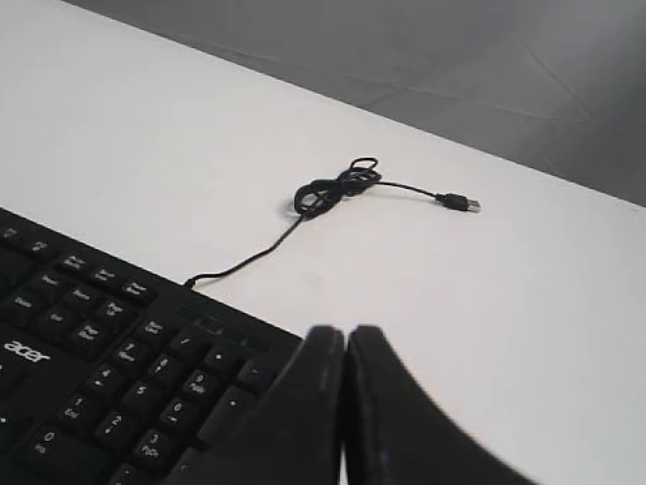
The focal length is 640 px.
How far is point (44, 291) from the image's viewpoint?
1.090ft

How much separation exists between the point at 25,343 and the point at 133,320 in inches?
1.98

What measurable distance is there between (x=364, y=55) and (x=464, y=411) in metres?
0.816

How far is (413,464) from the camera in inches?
2.76

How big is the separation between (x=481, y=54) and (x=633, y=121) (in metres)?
0.260

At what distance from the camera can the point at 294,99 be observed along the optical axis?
659 mm

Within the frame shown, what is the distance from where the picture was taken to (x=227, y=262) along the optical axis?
0.425 metres

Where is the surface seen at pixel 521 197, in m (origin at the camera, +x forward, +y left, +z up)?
(0.606, -0.189, 0.043)

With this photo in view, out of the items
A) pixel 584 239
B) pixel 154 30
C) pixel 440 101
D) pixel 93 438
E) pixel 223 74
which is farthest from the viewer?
pixel 154 30

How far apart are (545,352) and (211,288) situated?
0.738 ft

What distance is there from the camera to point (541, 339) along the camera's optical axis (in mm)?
442

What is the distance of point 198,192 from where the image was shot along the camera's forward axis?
0.483 m

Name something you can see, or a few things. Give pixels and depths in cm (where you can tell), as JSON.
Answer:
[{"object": "cable coil", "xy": [335, 187]}, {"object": "keyboard", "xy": [63, 357], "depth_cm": 30.5}, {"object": "USB plug", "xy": [457, 201], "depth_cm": 55.7}]

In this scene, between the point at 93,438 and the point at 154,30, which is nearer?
the point at 93,438

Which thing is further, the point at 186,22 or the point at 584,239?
the point at 186,22

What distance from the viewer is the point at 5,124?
49.3cm

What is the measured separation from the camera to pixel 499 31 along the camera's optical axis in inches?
39.02

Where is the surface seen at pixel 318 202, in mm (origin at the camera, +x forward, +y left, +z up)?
(498, 4, 31)
